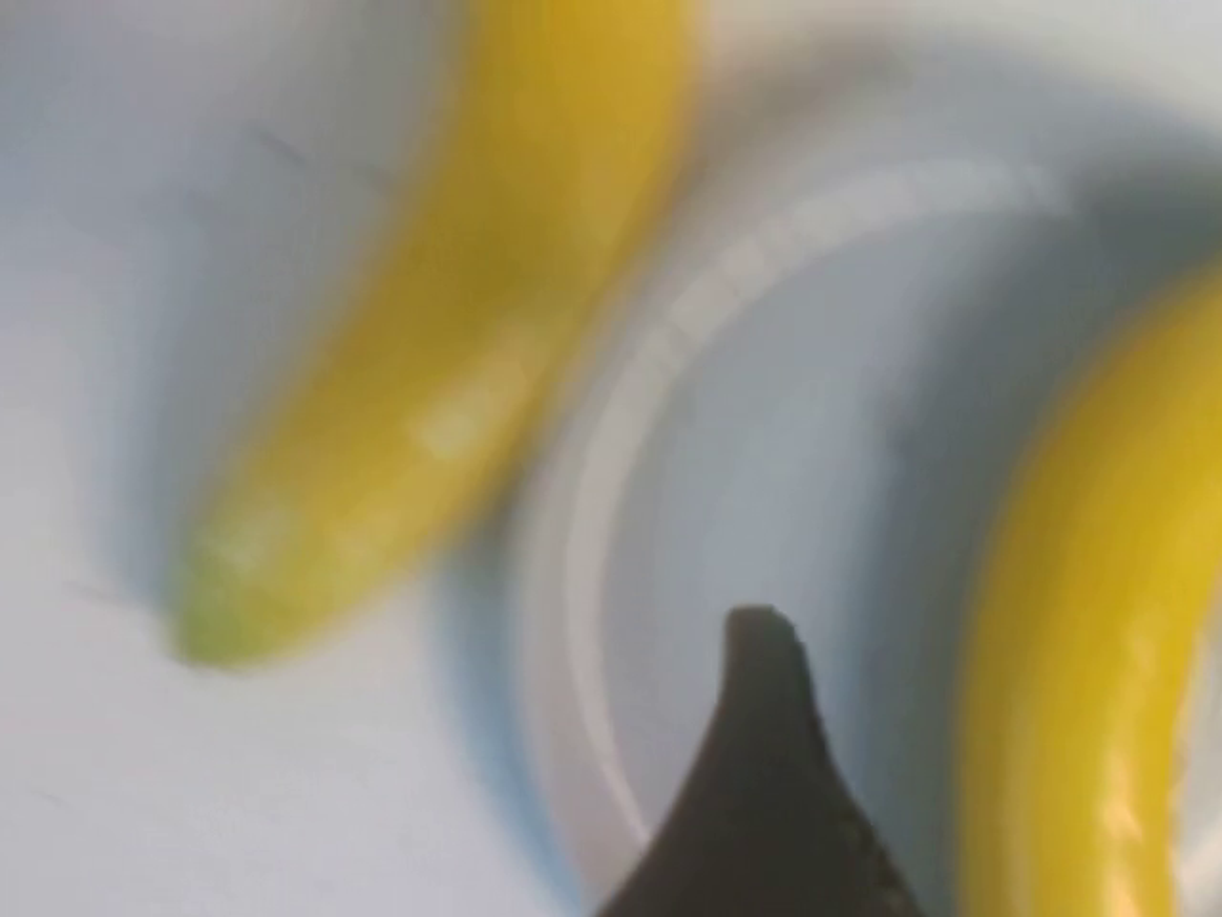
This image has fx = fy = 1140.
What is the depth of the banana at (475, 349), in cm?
19.7
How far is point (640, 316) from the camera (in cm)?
22.4
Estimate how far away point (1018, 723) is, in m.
0.201
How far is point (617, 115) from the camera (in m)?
0.192
